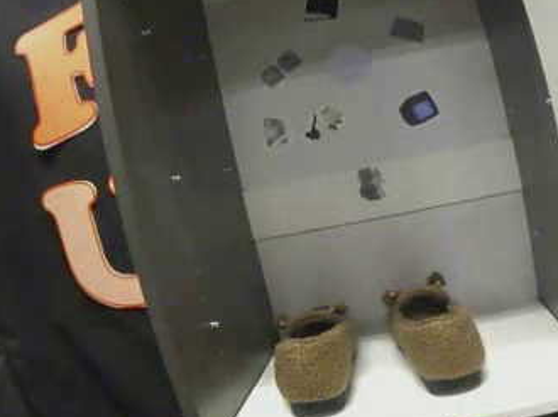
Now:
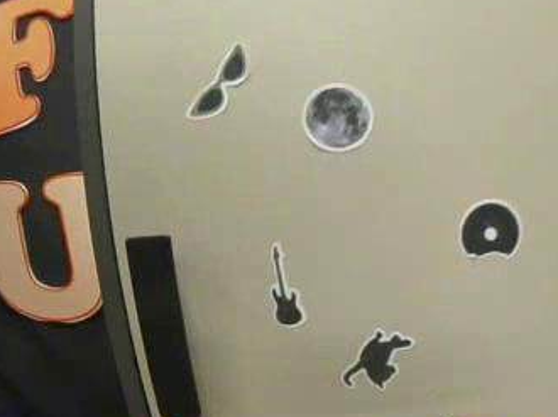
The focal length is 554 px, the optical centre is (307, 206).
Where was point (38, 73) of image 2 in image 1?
[90, 80]
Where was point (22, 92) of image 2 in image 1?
[79, 98]
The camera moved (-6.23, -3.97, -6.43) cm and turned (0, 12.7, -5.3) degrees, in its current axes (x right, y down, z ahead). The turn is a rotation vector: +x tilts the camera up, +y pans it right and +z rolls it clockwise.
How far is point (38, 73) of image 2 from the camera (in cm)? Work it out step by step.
Match in image 1: (90, 80)
Lens distortion: too large to triangulate
Estimated depth ≈ 83.8 cm
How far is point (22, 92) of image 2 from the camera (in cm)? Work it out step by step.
Match in image 1: (79, 98)
Lens distortion: too large to triangulate
Estimated depth ≈ 84.0 cm
